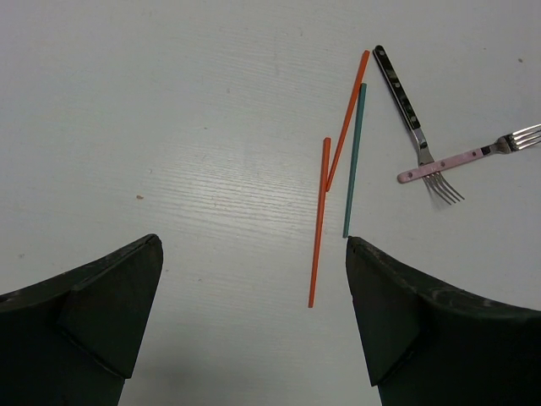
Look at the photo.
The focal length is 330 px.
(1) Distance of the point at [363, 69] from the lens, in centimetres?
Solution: Around 40cm.
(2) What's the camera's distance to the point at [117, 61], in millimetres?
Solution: Roughly 359mm from the viewpoint.
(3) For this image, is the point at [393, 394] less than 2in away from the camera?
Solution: Nope
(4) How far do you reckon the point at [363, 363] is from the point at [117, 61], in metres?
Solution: Roughly 0.42m in a straight line.
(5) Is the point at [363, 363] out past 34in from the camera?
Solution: Nope
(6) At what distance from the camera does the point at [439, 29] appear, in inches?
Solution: Somewhere near 17in.
